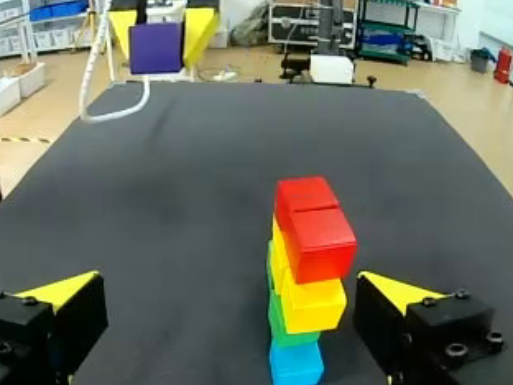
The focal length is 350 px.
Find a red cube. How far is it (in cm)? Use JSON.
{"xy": [321, 241], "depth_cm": 17.2}
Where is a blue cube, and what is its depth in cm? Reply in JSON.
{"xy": [295, 364], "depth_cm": 19.3}
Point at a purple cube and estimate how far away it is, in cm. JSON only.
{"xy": [157, 43], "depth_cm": 19.3}
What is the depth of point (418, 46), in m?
3.898
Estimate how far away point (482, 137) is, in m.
2.122
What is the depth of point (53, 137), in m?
2.103
